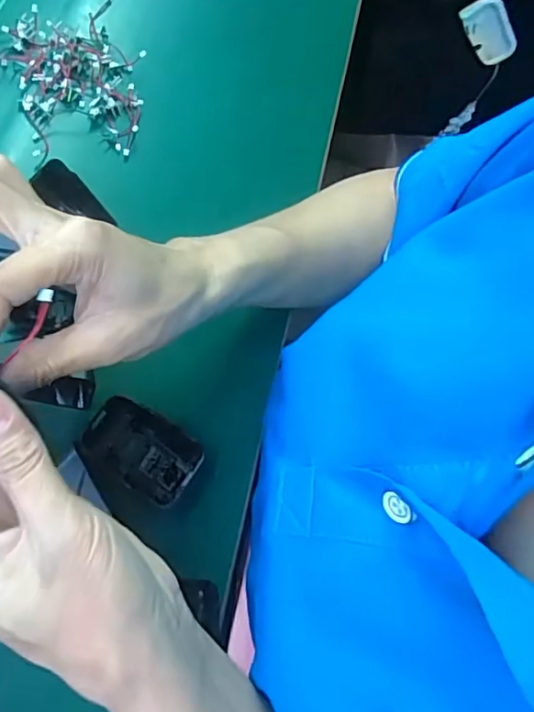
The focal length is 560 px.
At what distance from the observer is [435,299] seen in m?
0.246

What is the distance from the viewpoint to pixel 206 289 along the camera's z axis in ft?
0.869

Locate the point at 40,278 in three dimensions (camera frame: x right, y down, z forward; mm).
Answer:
(-90, -31, 199)

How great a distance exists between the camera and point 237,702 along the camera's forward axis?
23.6 centimetres

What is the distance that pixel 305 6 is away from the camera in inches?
21.91

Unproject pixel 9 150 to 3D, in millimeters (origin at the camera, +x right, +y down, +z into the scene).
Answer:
(-196, -157, 368)

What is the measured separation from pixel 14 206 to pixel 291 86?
1.419 ft

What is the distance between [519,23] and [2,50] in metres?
0.631

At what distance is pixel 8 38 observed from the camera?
0.381 metres

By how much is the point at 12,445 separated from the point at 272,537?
116 millimetres

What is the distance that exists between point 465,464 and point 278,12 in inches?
20.45

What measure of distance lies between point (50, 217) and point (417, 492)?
0.555ft

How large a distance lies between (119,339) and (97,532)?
0.079 metres

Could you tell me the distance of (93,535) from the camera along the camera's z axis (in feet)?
0.615

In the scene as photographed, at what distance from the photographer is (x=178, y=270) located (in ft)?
0.813

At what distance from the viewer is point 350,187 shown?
1.228 ft

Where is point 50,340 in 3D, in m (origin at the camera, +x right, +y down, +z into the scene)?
(-0.094, -0.008, 0.220)

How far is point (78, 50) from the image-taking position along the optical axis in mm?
389
